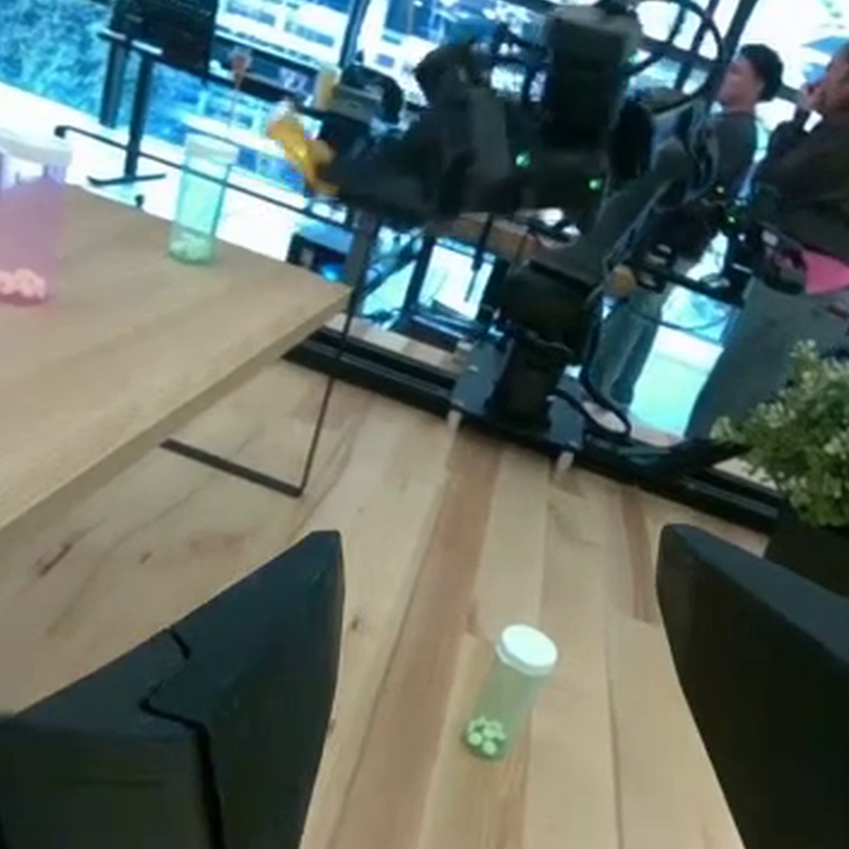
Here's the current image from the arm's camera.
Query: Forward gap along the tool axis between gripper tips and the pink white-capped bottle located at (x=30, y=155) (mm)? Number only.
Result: 201
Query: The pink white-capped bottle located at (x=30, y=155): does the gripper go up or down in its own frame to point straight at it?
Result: up
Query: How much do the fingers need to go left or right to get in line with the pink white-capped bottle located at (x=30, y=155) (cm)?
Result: 15.5 left
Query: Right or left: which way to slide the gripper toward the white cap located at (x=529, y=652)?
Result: right
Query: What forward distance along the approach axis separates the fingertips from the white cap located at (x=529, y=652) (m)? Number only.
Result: 0.200
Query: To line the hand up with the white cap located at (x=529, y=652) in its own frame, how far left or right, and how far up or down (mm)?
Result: 35 right / 160 down
